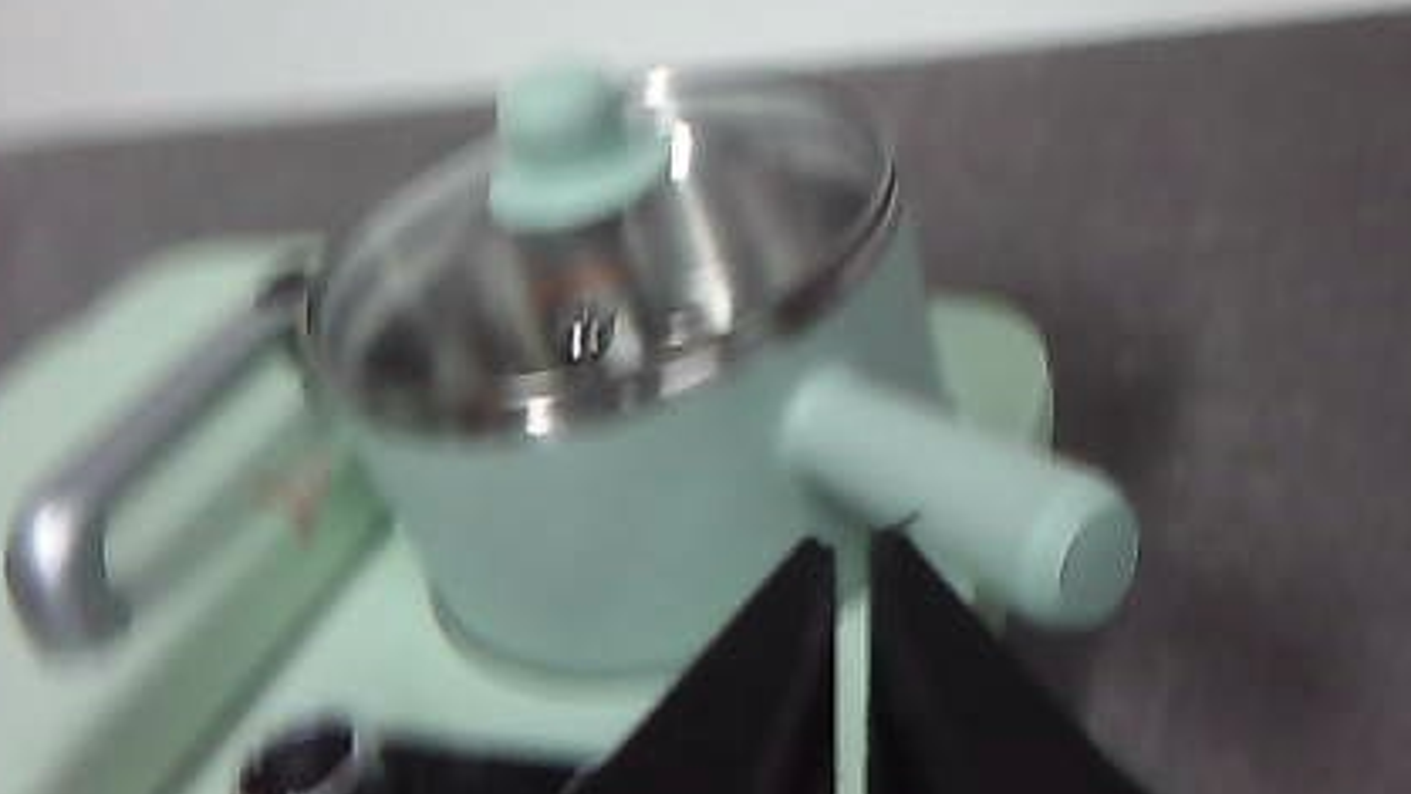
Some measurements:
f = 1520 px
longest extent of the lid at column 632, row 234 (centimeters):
15.5
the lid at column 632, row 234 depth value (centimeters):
36.8
